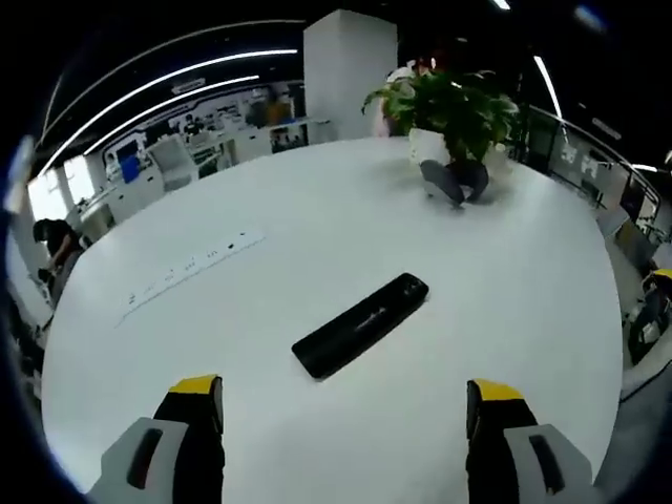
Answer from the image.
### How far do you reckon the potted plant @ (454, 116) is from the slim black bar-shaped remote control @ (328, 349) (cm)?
49.0 centimeters

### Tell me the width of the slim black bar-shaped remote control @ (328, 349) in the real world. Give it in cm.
4.0 centimeters

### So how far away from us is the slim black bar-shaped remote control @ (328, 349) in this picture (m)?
0.185 meters

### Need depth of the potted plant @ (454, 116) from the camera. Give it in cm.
34.6 centimeters

